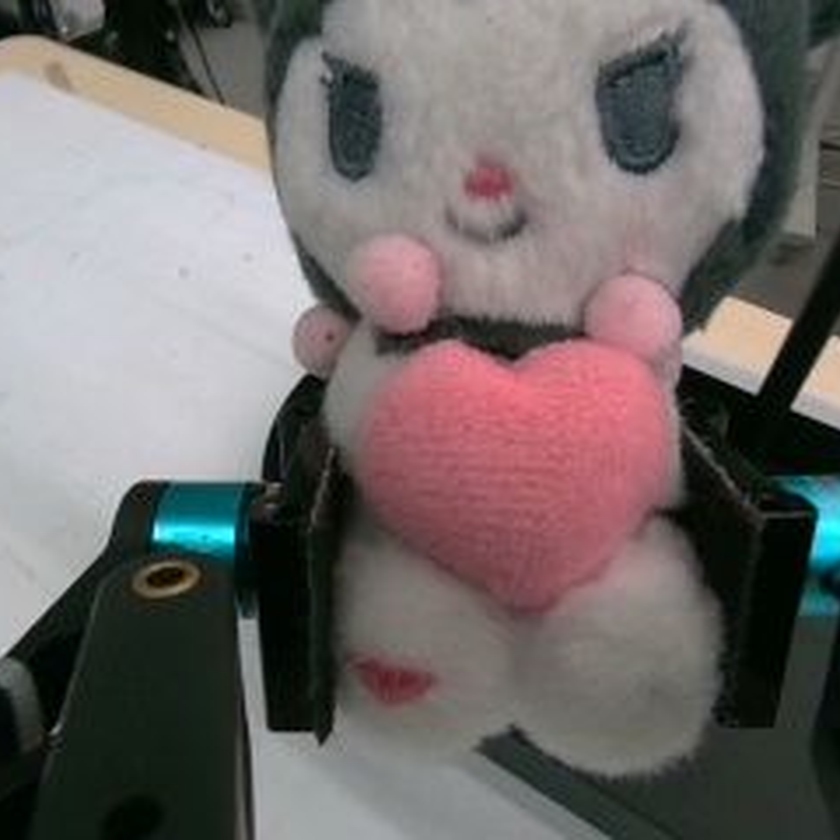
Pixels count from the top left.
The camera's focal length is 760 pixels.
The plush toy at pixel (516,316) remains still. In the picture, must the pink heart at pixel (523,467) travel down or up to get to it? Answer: up
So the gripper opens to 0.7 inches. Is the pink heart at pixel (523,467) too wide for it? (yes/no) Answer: yes
